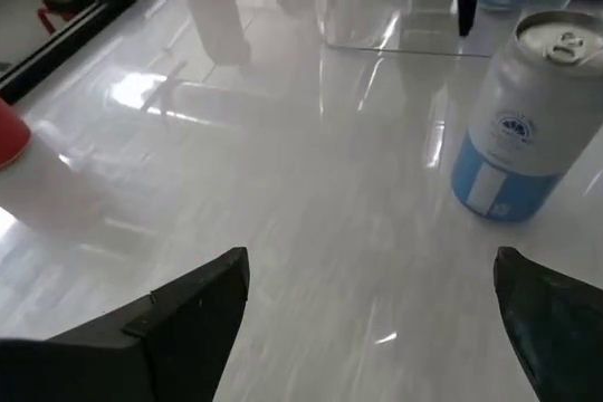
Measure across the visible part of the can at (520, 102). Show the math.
Real span ≈ 6.4 cm
Opposite edges: (486, 78), (584, 147)
Apparent span = √((584 - 486)² + (147 - 78)²) = 120 px
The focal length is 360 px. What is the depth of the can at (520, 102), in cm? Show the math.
Depth = focal length · real span / apparent span = 360 · 6.4 / 120 = 19.2 cm
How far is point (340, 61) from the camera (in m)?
0.381
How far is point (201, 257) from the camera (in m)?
0.254
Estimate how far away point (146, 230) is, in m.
0.268
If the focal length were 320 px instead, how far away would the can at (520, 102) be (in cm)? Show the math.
Depth = focal length · real span / apparent span = 320 · 6.4 / 120 = 17.1 cm
